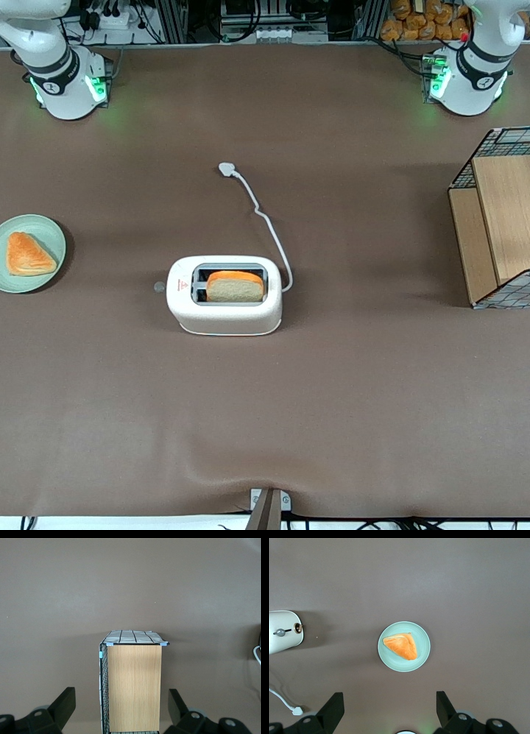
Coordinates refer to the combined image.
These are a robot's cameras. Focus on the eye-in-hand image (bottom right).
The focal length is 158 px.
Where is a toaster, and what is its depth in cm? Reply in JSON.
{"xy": [285, 626], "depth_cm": 50.6}
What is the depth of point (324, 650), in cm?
62.5
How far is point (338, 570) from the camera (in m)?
0.568
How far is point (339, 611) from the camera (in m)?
0.596
